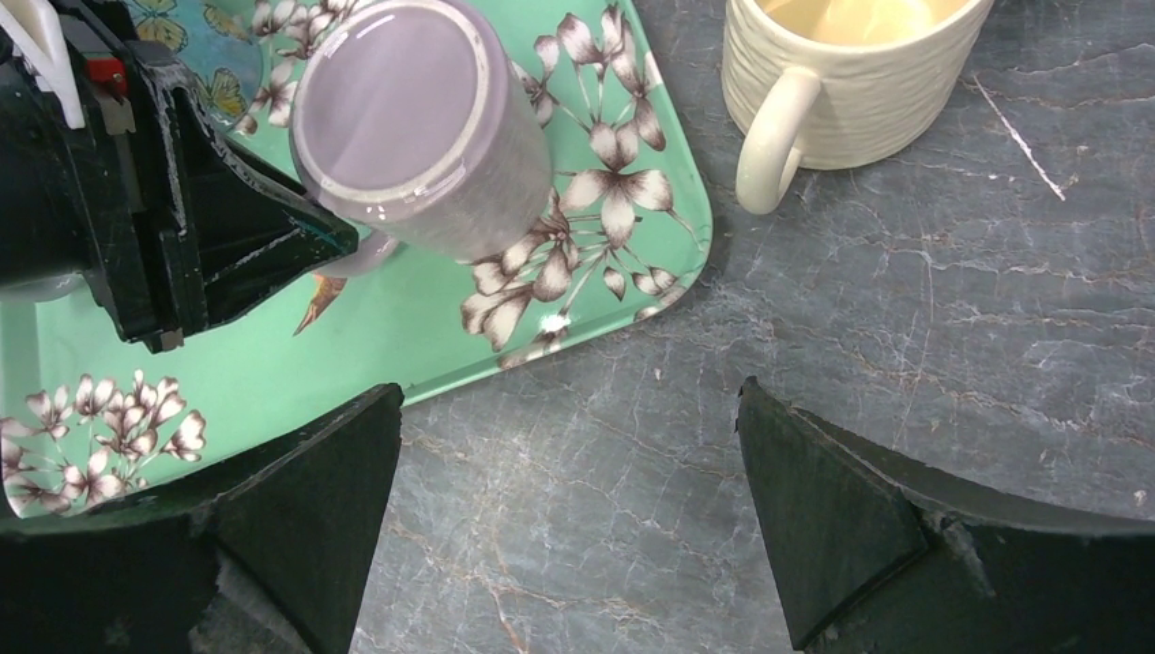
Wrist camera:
Where should a highlight box go to cover the handle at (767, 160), left or right? right
Which direction, right or left, would you tug the cream mug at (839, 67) to get it farther from the middle of the image? right
Say the cream mug is blown rightward. Does it drift toward the edge or the middle of the image? the edge
